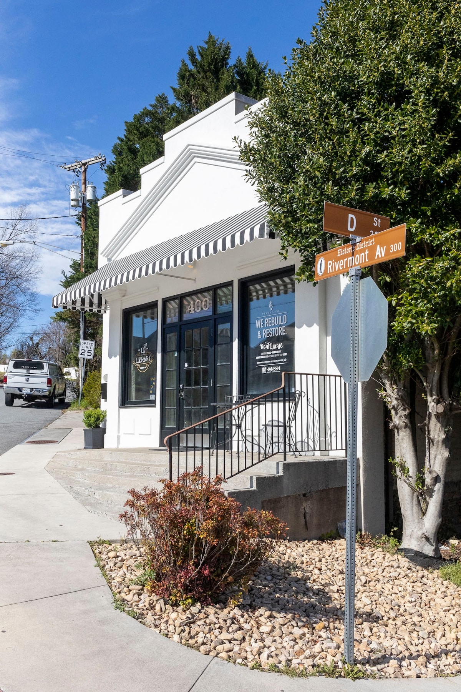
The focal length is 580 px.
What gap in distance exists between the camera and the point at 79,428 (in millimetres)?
17047

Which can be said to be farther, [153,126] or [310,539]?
[153,126]

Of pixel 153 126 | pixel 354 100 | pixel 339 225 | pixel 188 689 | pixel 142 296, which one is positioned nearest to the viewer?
pixel 188 689

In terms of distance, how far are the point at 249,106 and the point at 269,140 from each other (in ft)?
8.08

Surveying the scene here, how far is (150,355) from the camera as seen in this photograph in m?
10.7

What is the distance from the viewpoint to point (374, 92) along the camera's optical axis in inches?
224

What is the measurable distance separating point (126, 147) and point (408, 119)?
19.0m

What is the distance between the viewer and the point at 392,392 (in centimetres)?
652

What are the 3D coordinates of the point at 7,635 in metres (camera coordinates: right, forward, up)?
(-1.37, 3.56, -1.78)

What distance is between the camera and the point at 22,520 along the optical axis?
6176 mm

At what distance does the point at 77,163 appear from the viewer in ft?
94.4

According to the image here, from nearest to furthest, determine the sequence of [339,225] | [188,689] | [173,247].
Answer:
[188,689] → [339,225] → [173,247]

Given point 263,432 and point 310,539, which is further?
point 263,432

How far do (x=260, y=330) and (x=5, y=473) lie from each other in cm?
449

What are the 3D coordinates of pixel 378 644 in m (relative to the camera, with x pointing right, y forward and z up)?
(1.03, 4.02, -2.07)

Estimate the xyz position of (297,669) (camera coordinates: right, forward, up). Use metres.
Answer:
(0.41, 3.53, -1.98)

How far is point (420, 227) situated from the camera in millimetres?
5543

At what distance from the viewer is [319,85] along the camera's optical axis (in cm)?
598

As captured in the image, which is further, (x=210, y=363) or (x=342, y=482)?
(x=210, y=363)

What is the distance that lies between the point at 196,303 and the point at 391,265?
4.18 metres

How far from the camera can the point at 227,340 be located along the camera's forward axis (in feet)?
29.9

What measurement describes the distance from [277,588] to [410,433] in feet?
8.58

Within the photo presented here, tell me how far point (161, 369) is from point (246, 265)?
2.73 m
